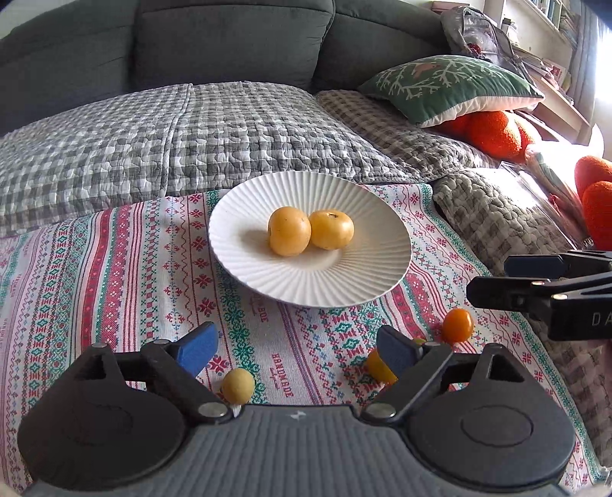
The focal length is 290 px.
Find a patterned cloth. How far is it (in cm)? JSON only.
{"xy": [126, 276], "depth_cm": 26.1}
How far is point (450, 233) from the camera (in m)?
0.368
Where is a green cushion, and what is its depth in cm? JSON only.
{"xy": [434, 90], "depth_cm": 44.7}
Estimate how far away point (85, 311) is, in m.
0.220
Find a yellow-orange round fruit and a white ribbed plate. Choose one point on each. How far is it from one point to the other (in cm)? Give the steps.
Yellow-orange round fruit: pixel (290, 230), depth ≈ 27.1 cm
White ribbed plate: pixel (354, 275), depth ≈ 27.6 cm
Offset in the image plane ≈ 7.6 cm
Depth offset = 27.6 − 27.1 = 0.5 cm
Total distance = √(offset in the image plane² + depth offset²) = √(7.6² + 0.5²) = 7.6 cm
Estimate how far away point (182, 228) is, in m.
0.309
